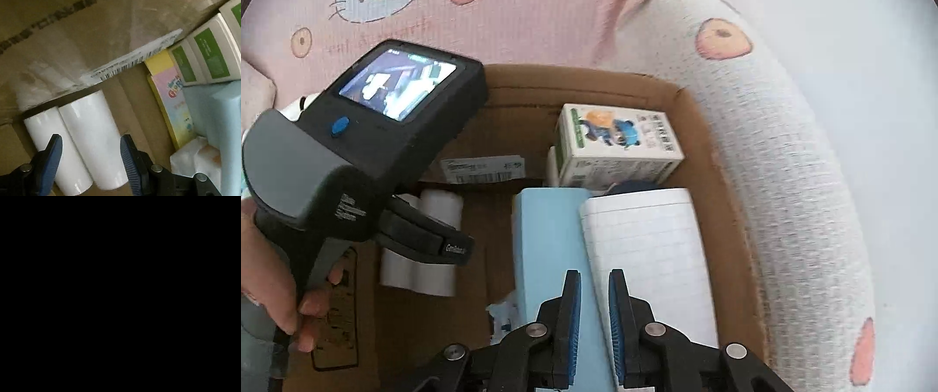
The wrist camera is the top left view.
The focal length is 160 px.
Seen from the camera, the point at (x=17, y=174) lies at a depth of 0.06 meters.
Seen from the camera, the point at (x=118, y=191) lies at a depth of 0.21 meters.
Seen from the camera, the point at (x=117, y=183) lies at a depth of 0.18 meters.
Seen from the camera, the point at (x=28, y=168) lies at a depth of 0.07 meters.
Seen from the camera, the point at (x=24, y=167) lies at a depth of 0.07 meters.
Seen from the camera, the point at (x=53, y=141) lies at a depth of 0.10 meters.
